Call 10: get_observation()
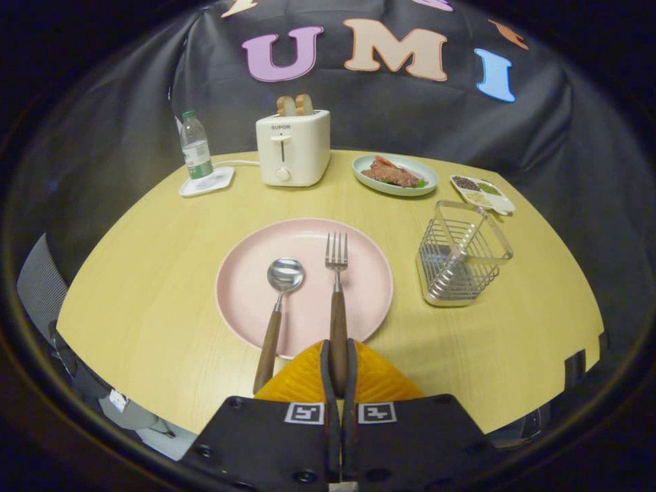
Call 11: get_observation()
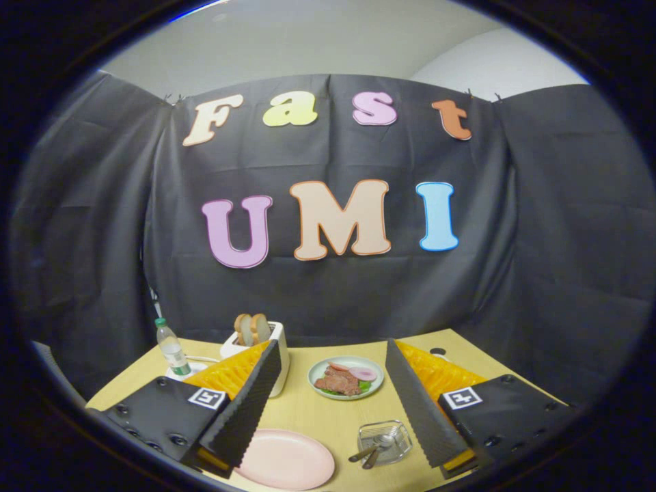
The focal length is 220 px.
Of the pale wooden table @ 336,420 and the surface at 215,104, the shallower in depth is the pale wooden table @ 336,420.
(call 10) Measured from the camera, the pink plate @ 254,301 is 245 millimeters away.
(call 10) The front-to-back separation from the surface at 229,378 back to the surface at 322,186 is 285 millimeters.
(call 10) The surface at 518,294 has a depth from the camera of 244 millimeters.
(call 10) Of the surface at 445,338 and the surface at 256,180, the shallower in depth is the surface at 445,338.
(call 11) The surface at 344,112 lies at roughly 756 millimeters from the camera.
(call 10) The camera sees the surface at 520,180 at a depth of 617 millimeters.
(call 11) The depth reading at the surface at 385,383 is 458 millimeters.
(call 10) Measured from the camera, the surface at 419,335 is 214 millimeters away.
